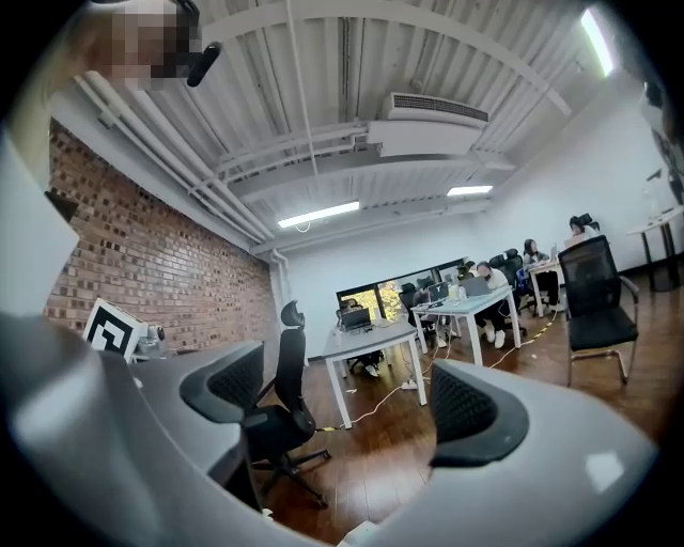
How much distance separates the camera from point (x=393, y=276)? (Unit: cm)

341.5 centimeters

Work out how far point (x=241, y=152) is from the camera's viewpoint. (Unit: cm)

129.7 centimeters

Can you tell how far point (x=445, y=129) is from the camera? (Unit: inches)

51.6 inches

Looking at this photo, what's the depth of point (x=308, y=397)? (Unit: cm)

167.3 centimeters

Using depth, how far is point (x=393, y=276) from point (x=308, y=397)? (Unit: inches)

107.1 inches

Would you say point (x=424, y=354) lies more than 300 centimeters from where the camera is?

No

